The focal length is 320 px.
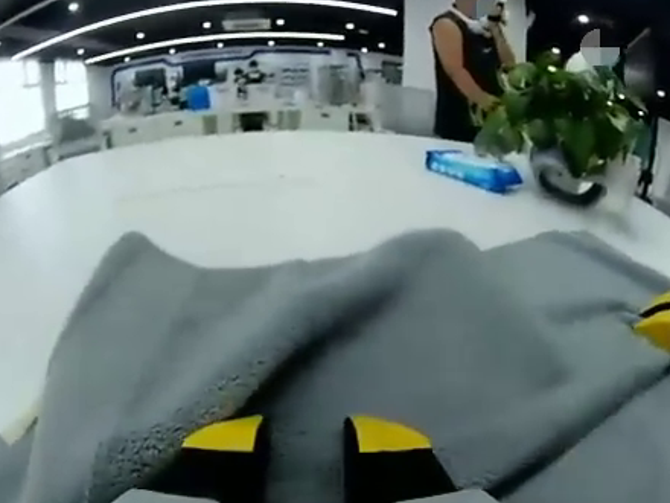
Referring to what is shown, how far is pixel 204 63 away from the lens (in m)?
4.678

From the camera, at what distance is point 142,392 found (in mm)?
102

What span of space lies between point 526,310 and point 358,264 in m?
0.103

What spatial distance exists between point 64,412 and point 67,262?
0.185 m

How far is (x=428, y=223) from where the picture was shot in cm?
32.6

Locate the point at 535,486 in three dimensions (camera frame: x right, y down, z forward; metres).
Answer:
(0.084, 0.088, 0.083)

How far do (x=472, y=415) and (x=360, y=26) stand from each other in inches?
254.83

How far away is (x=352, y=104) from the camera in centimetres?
321.3

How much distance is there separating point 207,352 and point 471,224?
30.5 centimetres

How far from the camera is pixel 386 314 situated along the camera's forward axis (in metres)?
0.159

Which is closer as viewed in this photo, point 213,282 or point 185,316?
point 185,316

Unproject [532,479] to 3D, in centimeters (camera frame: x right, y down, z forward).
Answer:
(8.3, 8.6, 8.6)

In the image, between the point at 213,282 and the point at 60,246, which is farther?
the point at 60,246

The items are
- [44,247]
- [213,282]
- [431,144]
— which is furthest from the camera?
[431,144]

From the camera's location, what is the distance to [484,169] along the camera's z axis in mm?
494

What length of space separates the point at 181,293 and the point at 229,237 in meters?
0.119

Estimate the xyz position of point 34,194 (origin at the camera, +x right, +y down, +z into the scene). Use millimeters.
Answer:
(-596, -137, 431)

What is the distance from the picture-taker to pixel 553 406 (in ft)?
0.353

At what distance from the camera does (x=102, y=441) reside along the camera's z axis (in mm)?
82

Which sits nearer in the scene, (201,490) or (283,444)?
(201,490)

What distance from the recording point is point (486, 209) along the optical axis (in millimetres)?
396

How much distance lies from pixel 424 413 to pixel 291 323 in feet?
0.225

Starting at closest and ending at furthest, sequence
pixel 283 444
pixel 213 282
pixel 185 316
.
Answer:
pixel 283 444
pixel 185 316
pixel 213 282
